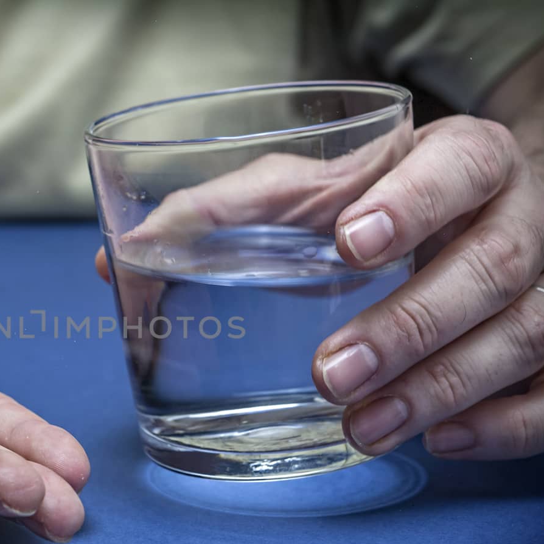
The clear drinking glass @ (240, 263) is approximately 3.0 in in width.
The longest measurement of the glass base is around 2.3 in.
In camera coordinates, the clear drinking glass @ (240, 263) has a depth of 13.0 in.
